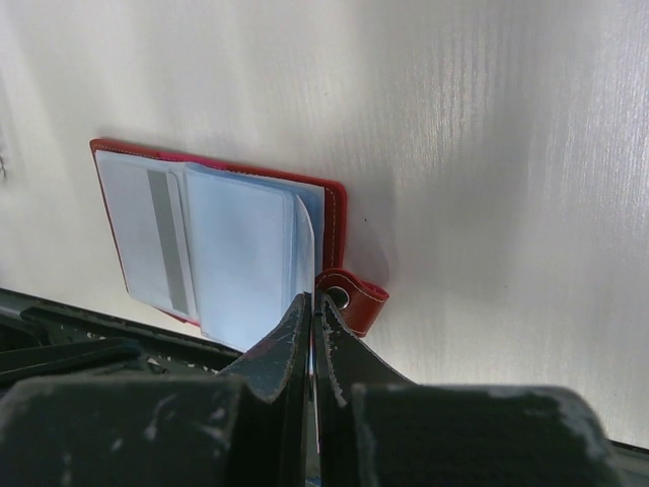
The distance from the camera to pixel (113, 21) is 7 in.
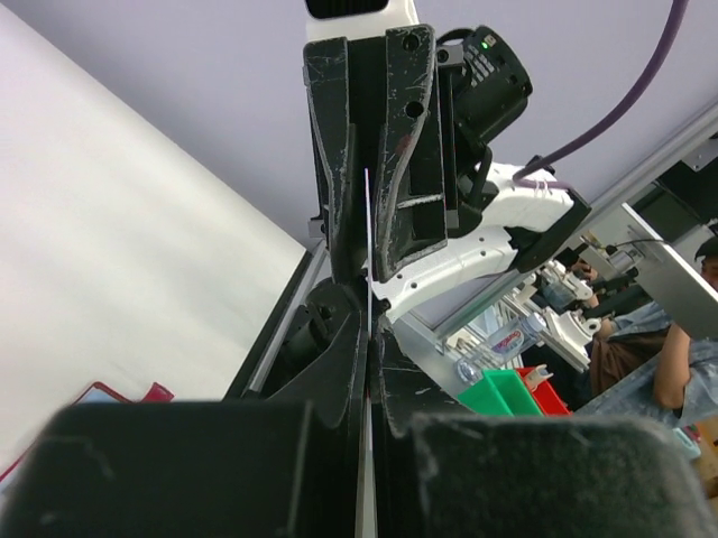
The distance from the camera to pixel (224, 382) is 19 in.
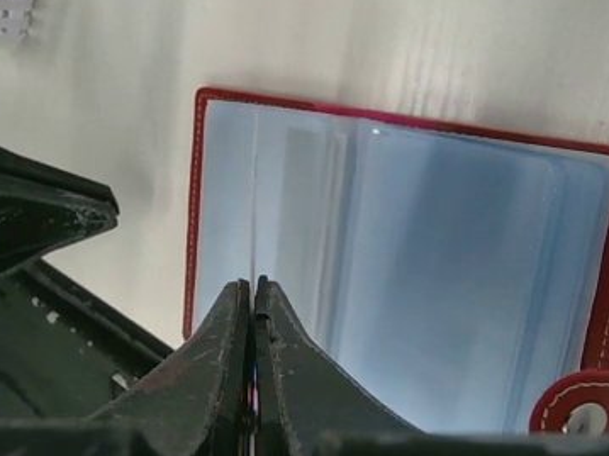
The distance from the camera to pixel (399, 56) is 8 in.
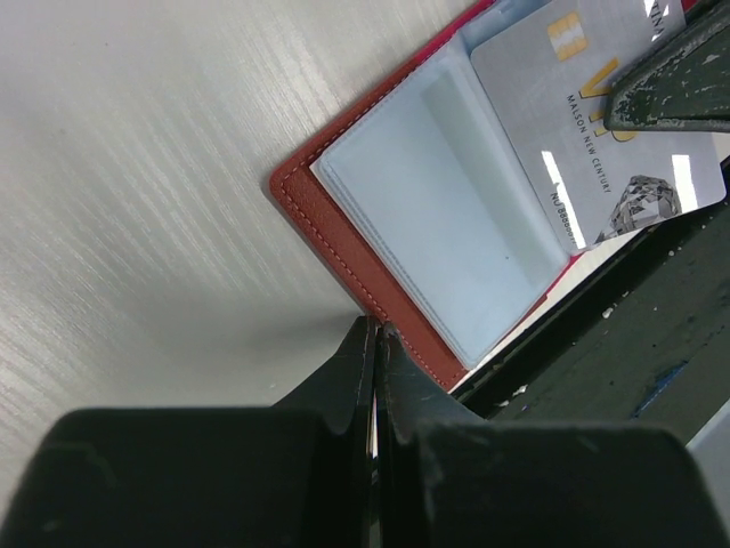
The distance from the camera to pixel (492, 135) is 6 in.
